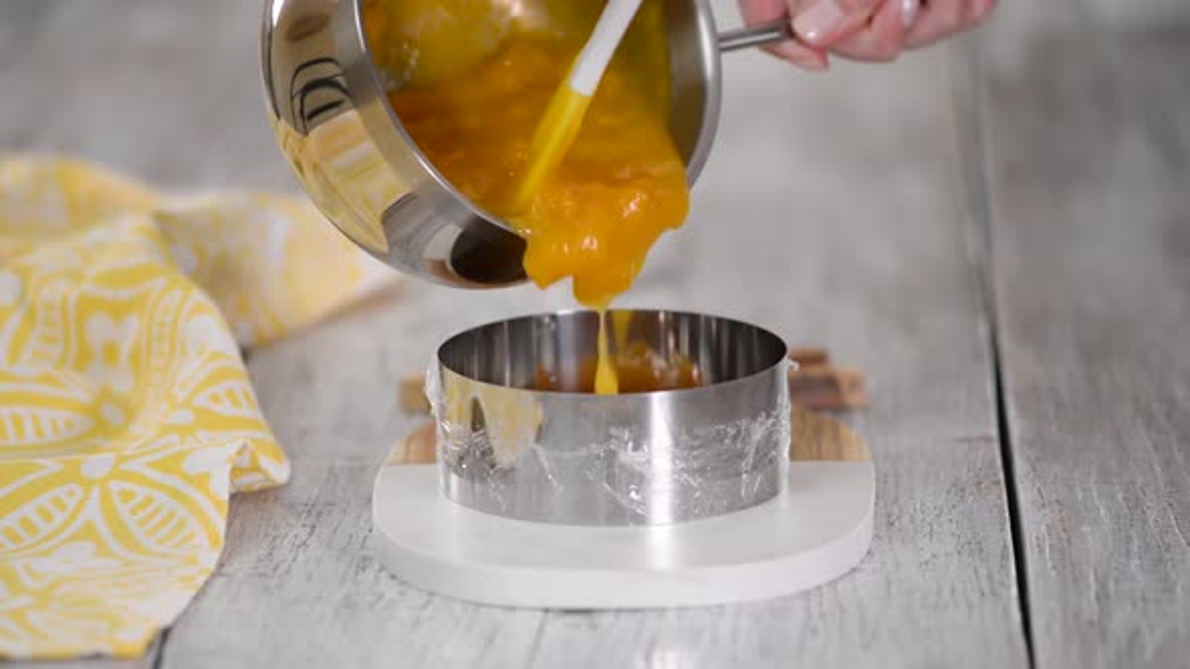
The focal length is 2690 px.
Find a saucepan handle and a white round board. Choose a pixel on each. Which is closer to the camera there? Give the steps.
Saucepan handle: pixel (755, 35), depth ~ 134.6 cm
White round board: pixel (626, 553), depth ~ 113.7 cm
Compare the depths: 113.7 < 134.6
Closer to the camera: white round board
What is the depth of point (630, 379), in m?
1.33
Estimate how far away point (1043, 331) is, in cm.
154.4
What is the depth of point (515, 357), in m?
1.32
